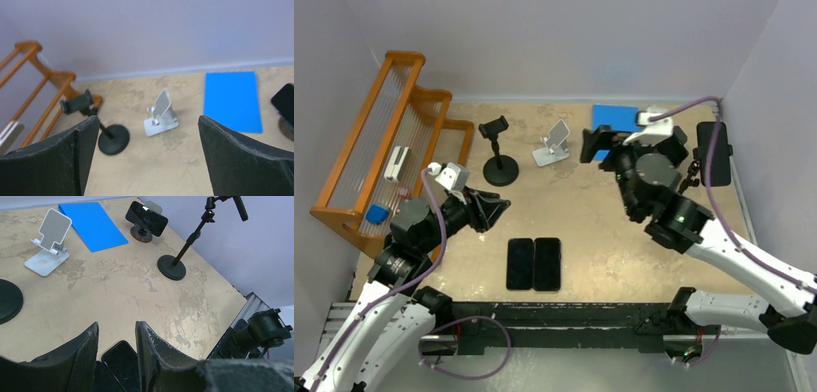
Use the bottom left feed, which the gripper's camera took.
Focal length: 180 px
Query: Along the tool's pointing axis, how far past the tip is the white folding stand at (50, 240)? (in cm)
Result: Something like 30.4 cm.
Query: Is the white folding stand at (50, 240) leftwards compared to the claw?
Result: Yes.
